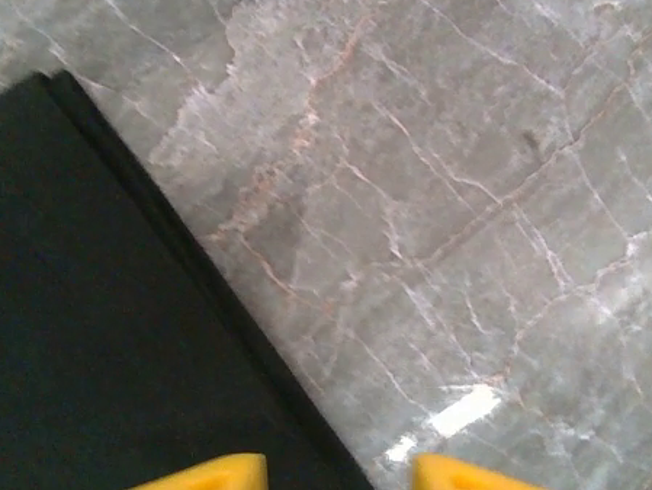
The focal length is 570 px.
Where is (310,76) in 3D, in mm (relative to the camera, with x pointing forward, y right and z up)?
(129, -4, 38)

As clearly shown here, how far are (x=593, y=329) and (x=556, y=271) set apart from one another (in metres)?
0.019

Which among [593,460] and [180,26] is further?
[593,460]

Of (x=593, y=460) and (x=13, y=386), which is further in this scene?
(x=593, y=460)

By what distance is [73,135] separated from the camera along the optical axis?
0.399 ft

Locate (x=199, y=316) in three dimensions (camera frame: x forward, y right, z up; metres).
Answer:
(0.128, -0.028, -0.016)

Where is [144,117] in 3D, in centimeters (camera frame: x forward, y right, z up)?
(12.4, -3.9, 2.8)

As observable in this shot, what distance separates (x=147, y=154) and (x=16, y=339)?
0.049 meters

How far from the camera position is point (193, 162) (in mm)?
126

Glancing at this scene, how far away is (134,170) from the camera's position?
0.124 metres

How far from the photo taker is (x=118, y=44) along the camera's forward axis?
123 mm

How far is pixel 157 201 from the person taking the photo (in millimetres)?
126

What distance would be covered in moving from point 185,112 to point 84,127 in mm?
21

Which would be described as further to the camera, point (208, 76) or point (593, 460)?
point (593, 460)

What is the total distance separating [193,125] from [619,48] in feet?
0.343

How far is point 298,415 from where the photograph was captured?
133mm

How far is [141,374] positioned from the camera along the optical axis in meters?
0.127

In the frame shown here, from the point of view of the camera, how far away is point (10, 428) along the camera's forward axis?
0.124 meters

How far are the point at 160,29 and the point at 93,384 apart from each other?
0.079 m

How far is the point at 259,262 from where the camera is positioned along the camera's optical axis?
0.130 m
